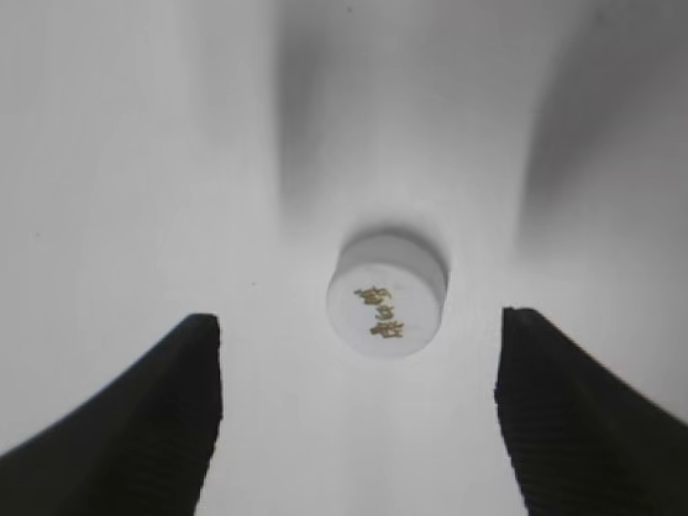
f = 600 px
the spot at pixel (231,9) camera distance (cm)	13
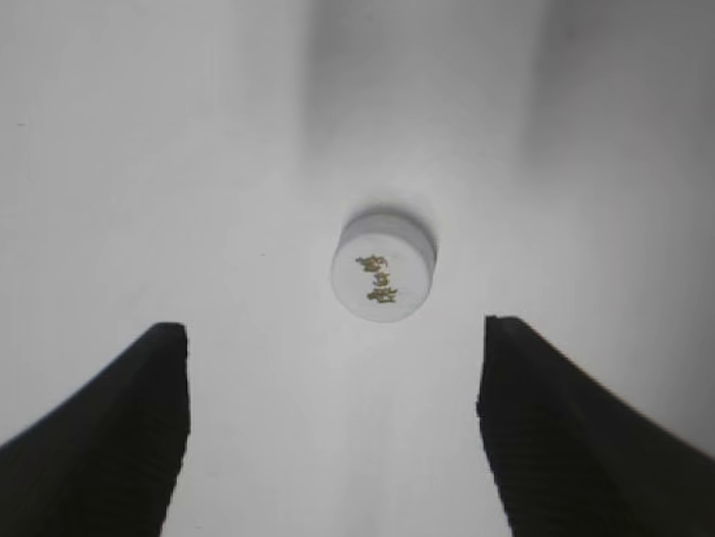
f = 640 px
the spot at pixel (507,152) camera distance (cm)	17
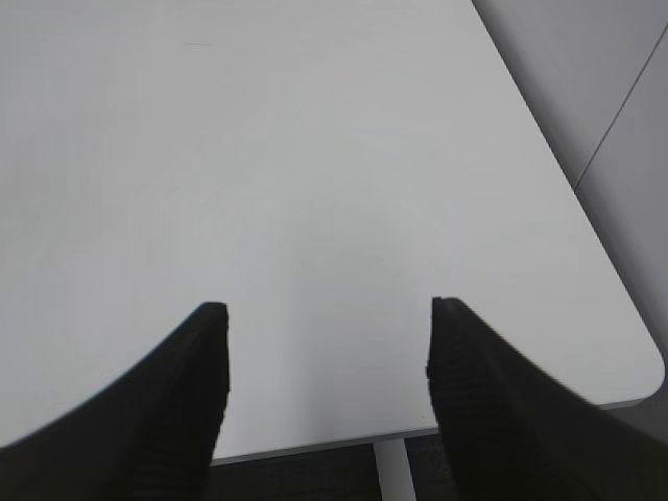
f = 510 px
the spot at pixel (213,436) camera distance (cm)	11
